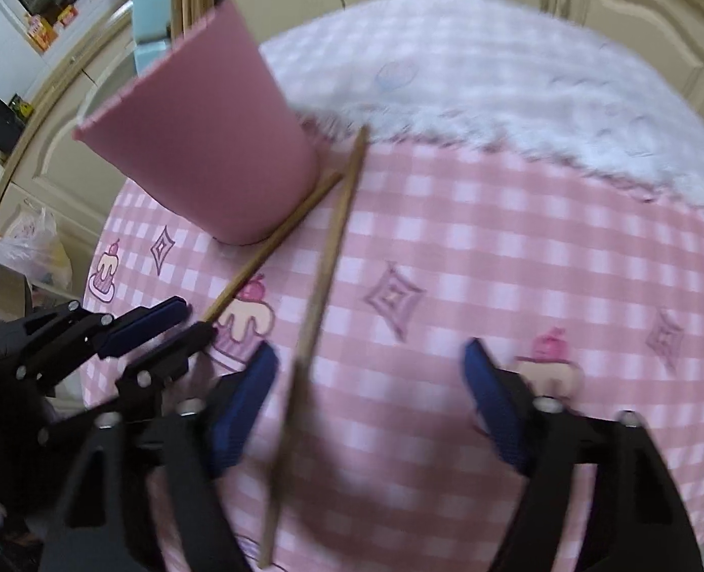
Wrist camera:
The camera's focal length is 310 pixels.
1. So how far away from us is the surface at (334, 196) in this picture?
A. 11.4 centimeters
B. 8.1 centimeters
C. 16.0 centimeters
C
2. Guess how far the surface at (200, 47) is from the lens.
A. 6.7 centimeters
B. 3.2 centimeters
A
3. Based on this photo, what's the distance between the surface at (242, 163) and the surface at (461, 284)?
A. 7.3 centimeters
B. 10.6 centimeters
C. 22.5 centimeters
D. 15.5 centimeters
B
